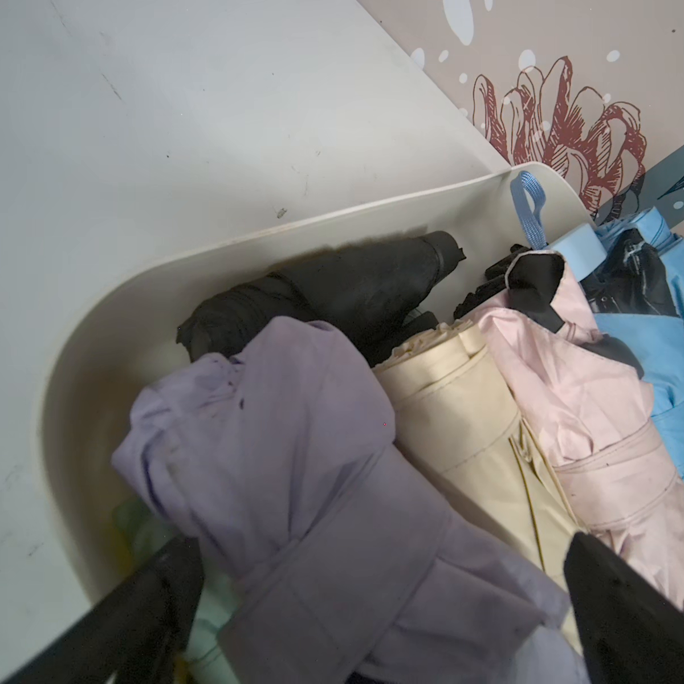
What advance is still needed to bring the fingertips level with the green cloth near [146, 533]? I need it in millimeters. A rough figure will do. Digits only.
17
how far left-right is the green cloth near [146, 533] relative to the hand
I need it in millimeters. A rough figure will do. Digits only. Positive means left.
73
